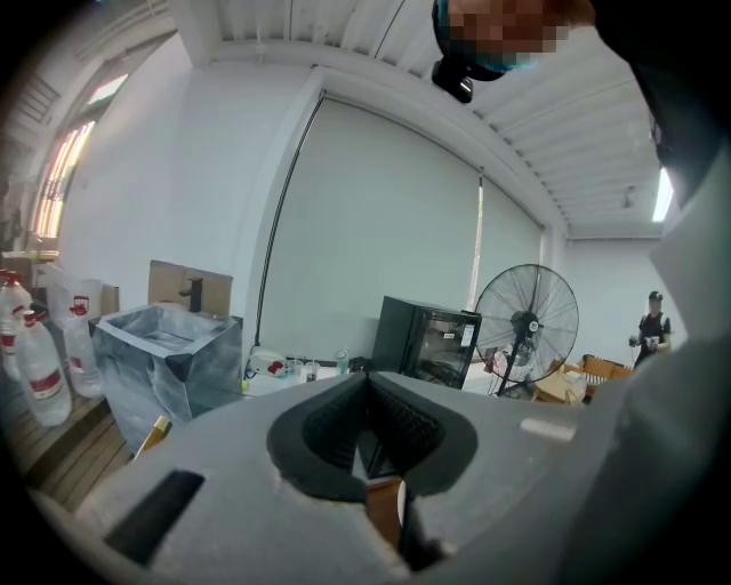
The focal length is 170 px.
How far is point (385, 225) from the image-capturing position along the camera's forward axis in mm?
1252

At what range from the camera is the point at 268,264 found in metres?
1.042

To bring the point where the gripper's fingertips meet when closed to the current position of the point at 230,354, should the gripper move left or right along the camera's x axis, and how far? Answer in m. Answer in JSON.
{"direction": "left", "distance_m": 0.649}

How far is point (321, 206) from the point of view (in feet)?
3.630

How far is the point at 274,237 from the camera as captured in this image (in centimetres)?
103.6

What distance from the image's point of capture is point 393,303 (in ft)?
2.972

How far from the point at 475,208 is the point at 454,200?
0.331 meters

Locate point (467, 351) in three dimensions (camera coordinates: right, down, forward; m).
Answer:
(0.506, 0.315, 0.762)

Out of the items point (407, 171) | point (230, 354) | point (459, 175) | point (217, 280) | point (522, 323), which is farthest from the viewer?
point (459, 175)

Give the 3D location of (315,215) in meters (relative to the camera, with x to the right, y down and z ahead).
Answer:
(-0.345, -0.500, 1.102)

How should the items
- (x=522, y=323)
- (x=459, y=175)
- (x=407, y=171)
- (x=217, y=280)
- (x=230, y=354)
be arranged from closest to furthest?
(x=230, y=354) < (x=217, y=280) < (x=522, y=323) < (x=407, y=171) < (x=459, y=175)

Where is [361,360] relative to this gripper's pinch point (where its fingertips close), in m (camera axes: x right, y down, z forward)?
(-0.043, 0.470, 1.083)

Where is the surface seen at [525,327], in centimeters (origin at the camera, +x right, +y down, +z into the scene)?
(107.4, 26.3, 90.1)

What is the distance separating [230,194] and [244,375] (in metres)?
1.060

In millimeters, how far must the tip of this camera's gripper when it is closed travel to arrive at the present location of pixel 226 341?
821

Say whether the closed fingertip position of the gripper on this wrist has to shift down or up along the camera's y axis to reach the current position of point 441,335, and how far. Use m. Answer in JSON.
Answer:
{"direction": "down", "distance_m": 0.152}

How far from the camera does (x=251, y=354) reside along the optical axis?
0.923 metres

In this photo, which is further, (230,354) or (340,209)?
(340,209)

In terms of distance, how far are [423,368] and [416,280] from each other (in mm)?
807

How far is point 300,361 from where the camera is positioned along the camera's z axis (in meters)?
1.090

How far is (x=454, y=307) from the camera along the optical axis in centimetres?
152.9

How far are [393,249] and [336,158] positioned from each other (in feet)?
2.699

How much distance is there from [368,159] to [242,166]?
0.896 m

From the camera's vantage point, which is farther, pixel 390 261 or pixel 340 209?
pixel 390 261

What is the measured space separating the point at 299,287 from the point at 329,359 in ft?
1.890

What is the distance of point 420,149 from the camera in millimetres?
1294

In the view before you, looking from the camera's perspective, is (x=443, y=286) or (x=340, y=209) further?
(x=443, y=286)
